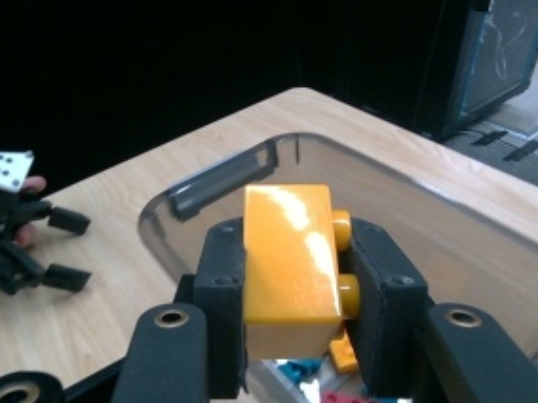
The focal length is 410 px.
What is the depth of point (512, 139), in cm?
161.5
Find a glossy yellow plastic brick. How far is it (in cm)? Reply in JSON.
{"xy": [291, 303], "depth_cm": 8.6}
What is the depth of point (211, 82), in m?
1.23
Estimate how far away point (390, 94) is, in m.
1.53
